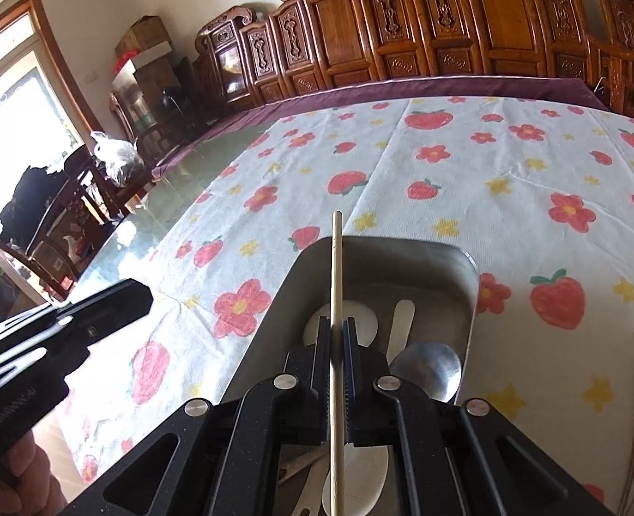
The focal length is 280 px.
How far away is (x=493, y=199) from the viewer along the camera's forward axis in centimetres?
24.1

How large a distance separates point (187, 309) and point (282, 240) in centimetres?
13.8

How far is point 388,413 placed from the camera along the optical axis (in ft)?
0.229

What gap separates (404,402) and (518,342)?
5.53 inches

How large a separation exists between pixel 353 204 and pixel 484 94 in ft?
2.348

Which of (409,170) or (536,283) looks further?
(409,170)

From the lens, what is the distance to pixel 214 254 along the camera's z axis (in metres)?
0.351

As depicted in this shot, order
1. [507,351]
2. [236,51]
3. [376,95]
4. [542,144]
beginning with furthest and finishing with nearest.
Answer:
[236,51], [376,95], [542,144], [507,351]

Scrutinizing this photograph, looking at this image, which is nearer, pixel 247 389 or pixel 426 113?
pixel 247 389

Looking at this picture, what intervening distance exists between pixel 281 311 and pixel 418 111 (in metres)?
0.424

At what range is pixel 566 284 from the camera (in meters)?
0.157

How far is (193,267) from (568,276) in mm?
411

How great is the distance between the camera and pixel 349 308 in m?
0.206

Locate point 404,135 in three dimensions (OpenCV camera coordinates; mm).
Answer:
(128, -184, 384)

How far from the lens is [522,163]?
256 mm

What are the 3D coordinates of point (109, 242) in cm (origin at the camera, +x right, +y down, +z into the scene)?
(-55.5, -4.0, 61.1)

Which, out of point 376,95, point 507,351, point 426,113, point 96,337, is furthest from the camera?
point 376,95

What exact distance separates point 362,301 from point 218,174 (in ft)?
1.516

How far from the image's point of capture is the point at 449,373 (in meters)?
0.131

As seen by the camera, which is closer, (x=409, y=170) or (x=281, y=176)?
(x=409, y=170)

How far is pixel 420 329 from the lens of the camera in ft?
0.616

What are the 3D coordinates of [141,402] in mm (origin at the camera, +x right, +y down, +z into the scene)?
(-191, 153, 234)

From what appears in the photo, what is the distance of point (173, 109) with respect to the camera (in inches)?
57.19
